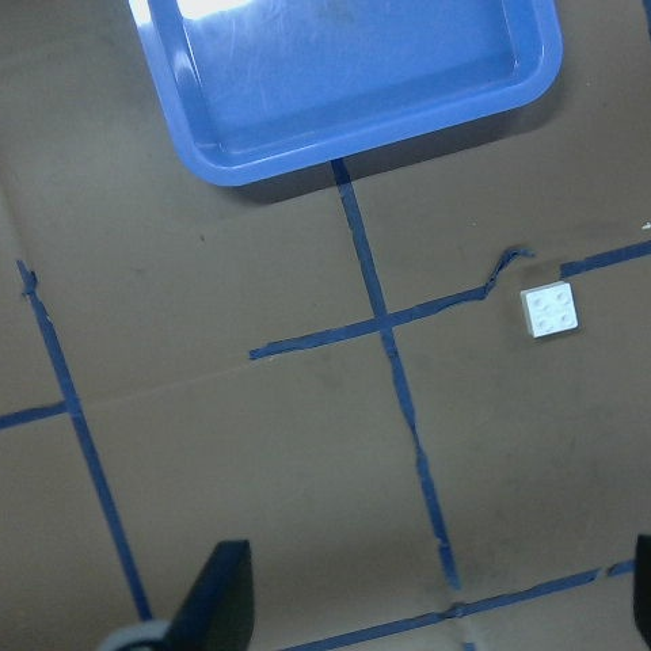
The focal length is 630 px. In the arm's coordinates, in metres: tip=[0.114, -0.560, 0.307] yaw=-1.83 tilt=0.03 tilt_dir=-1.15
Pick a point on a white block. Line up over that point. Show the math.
White block: pixel (548, 305)
Where the gripper would land: (400, 365)
Gap right in the picture ~ 0.105 m
Gap up in the picture ~ 0.042 m
Picture right, in the arm's axes = (cos(yaw), sin(yaw)) = (cos(-1.83), sin(-1.83)) = (-0.256, -0.967)
Picture up, in the arm's axes = (-sin(yaw), cos(yaw)) = (0.967, -0.256)
Move = gap right * picture right + gap up * picture up = 0.105 * (-0.256, -0.967) + 0.042 * (0.967, -0.256) = (0.014, -0.112) m
New position = tip + move = (0.114, -0.560) + (0.014, -0.112) = (0.128, -0.672) m
Length of the move = sqrt(0.014**2 + (-0.112)**2) = 0.113 m
Lined up already (within 0.02 m)? 0.113 >= 0.02, so no
